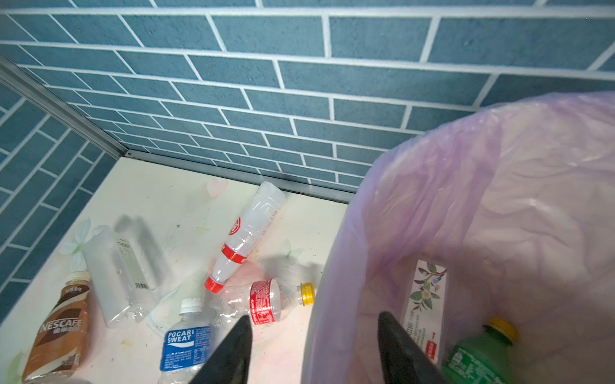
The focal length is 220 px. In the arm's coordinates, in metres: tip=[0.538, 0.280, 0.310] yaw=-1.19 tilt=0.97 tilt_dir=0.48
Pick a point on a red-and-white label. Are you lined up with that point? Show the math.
Red-and-white label: pixel (261, 312)
Spot straight below the gripper: (311, 322)
Error right in the image ~ -0.108 m
Error up in the image ~ 0.013 m
Image right, in the arm's axes = (cos(yaw), sin(yaw)) = (cos(-1.19), sin(-1.19)) = (0.372, -0.928)
Image up, in the arm's axes = (-sin(yaw), cos(yaw)) = (0.928, 0.372)
Move = error right * image right + error up * image up = -0.108 * (0.372, -0.928) + 0.013 * (0.928, 0.372) = (-0.028, 0.105) m
Goal = tip + move = (0.538, 0.280) + (-0.028, 0.105) = (0.510, 0.385) m
Length of the move = sqrt((-0.028)**2 + 0.105**2) = 0.109 m
Lined up (within 0.02 m)? 0.109 >= 0.02, so no
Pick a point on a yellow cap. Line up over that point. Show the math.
Yellow cap: pixel (496, 323)
Spot straight below the gripper: (311, 322)
Error right in the image ~ 0.188 m
Error up in the image ~ 0.003 m
Image right, in the arm's axes = (cos(yaw), sin(yaw)) = (cos(-1.19), sin(-1.19)) = (0.372, -0.928)
Image up, in the arm's axes = (-sin(yaw), cos(yaw)) = (0.928, 0.372)
Move = error right * image right + error up * image up = 0.188 * (0.372, -0.928) + 0.003 * (0.928, 0.372) = (0.073, -0.173) m
Goal = tip + move = (0.538, 0.280) + (0.073, -0.173) = (0.611, 0.107) m
Length of the move = sqrt(0.073**2 + (-0.173)**2) = 0.188 m
Lined up to begin with (within 0.02 m)? 0.188 >= 0.02, so no
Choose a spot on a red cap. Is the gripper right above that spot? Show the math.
Red cap: pixel (212, 285)
Spot straight below the gripper: (311, 322)
Error right in the image ~ -0.214 m
Error up in the image ~ 0.053 m
Image right, in the arm's axes = (cos(yaw), sin(yaw)) = (cos(-1.19), sin(-1.19)) = (0.372, -0.928)
Image up, in the arm's axes = (-sin(yaw), cos(yaw)) = (0.928, 0.372)
Move = error right * image right + error up * image up = -0.214 * (0.372, -0.928) + 0.053 * (0.928, 0.372) = (-0.030, 0.218) m
Goal = tip + move = (0.538, 0.280) + (-0.030, 0.218) = (0.508, 0.498) m
Length of the move = sqrt((-0.030)**2 + 0.218**2) = 0.220 m
Lined up (within 0.02 m)? 0.220 >= 0.02, so no
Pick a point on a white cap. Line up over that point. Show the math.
White cap: pixel (191, 304)
Spot straight below the gripper: (311, 322)
Error right in the image ~ -0.263 m
Error up in the image ~ 0.027 m
Image right, in the arm's axes = (cos(yaw), sin(yaw)) = (cos(-1.19), sin(-1.19)) = (0.372, -0.928)
Image up, in the arm's axes = (-sin(yaw), cos(yaw)) = (0.928, 0.372)
Move = error right * image right + error up * image up = -0.263 * (0.372, -0.928) + 0.027 * (0.928, 0.372) = (-0.073, 0.254) m
Goal = tip + move = (0.538, 0.280) + (-0.073, 0.254) = (0.465, 0.534) m
Length of the move = sqrt((-0.073)**2 + 0.254**2) = 0.264 m
Lined up to begin with (within 0.02 m)? 0.264 >= 0.02, so no
